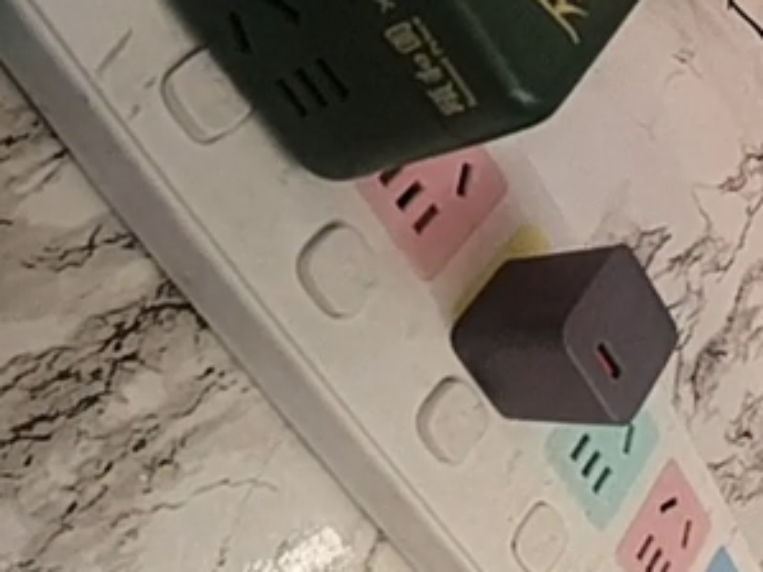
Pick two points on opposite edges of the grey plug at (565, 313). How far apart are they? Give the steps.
Actual size ~ 3.4 cm
Edge pixels: (565, 254), (565, 422)
Apparent size = 422 - 254 = 168 px
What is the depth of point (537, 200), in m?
0.196
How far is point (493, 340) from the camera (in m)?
0.167
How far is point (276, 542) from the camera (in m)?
0.184
